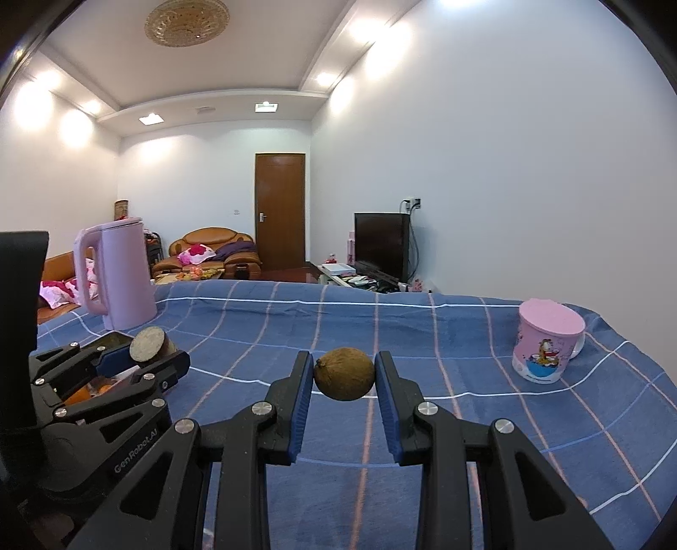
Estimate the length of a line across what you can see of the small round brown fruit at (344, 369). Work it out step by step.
Real size ≈ 2.5 cm
Edge pixels: (344, 347), (344, 401)
Size in the image = 401 - 347 = 54 px
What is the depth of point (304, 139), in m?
3.957
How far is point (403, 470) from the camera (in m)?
0.162
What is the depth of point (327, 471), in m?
0.166
